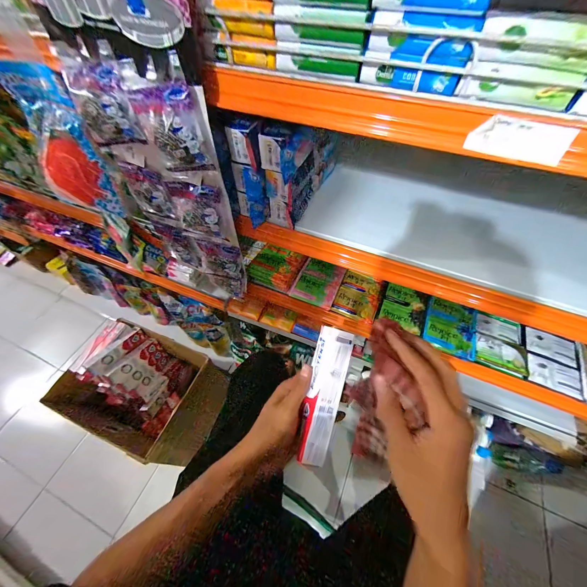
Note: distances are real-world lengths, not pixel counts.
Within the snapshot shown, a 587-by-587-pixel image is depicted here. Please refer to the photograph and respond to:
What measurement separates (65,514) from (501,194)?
5.027ft

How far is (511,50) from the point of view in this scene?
0.20m

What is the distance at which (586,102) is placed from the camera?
204 mm

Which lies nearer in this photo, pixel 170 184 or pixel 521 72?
pixel 521 72

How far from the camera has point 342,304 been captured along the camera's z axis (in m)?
0.57

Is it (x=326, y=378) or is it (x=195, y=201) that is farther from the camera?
(x=195, y=201)

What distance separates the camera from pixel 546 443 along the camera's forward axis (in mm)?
717

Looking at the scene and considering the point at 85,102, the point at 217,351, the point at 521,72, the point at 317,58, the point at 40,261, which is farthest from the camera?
the point at 40,261

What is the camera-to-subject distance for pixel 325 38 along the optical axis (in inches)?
9.44

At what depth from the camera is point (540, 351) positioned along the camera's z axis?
501 mm

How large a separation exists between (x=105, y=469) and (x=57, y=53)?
1.23 meters

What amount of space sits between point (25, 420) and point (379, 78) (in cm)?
163.9

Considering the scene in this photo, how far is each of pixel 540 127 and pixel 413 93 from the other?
4.28 inches

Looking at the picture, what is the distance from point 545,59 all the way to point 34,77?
57.3 cm

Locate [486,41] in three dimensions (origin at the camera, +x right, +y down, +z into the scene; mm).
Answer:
(151, -197, 203)

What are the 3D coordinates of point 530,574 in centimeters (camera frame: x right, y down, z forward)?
(65.0, 77.1, 71.3)

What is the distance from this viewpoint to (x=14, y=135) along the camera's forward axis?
2.097ft

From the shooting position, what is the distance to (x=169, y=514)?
309 mm

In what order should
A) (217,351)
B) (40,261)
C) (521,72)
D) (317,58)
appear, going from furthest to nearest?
(40,261), (217,351), (317,58), (521,72)

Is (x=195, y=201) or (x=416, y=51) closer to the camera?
(x=416, y=51)

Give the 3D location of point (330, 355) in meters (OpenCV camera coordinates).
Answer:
(0.045, 0.076, 0.319)

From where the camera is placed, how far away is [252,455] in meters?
0.31

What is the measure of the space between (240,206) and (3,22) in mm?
354
